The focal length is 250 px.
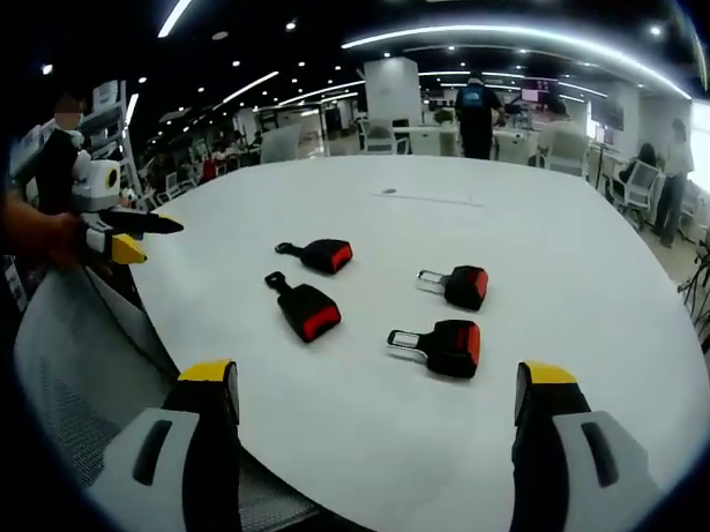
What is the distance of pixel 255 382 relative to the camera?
215 millimetres

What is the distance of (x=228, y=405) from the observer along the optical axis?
0.238ft

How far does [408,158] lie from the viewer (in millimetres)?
1067

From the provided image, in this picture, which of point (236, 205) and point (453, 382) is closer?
point (453, 382)

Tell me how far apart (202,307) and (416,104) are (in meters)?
5.222

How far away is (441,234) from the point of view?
40.3 centimetres

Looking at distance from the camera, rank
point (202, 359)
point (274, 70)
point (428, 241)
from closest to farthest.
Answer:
point (202, 359) < point (428, 241) < point (274, 70)

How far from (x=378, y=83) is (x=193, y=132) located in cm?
458.3

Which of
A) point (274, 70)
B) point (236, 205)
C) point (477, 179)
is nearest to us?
point (477, 179)

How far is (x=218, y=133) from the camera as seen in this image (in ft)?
15.975

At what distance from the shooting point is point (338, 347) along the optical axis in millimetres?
242

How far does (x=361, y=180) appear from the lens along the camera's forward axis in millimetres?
800

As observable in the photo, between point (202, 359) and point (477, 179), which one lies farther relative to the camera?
point (477, 179)

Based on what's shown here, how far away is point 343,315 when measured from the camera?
0.281m

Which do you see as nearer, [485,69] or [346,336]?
[346,336]

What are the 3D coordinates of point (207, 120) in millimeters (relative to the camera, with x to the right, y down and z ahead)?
(-3839, -3652, 4564)

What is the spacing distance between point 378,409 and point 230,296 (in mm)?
286

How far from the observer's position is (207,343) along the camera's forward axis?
10.59 inches

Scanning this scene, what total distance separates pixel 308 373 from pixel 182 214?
1.166 metres

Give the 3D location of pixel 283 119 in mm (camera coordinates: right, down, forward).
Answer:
(-1900, -3763, 5307)

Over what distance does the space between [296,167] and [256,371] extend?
1281mm

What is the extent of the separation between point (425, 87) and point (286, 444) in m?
6.495

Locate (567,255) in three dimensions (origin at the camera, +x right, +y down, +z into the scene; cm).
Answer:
(34.2, -1.4, 28.4)
